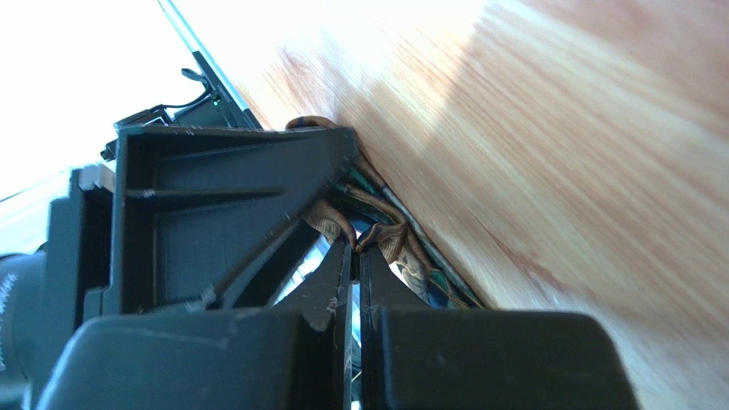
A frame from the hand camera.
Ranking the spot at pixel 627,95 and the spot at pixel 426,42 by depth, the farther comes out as the spot at pixel 426,42.
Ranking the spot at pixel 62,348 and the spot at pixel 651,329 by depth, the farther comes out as the spot at pixel 62,348.
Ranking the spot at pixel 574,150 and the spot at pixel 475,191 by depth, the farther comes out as the spot at pixel 475,191.
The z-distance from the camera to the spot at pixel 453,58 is 7.5 cm.
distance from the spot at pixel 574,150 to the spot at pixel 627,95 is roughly 1.3 cm
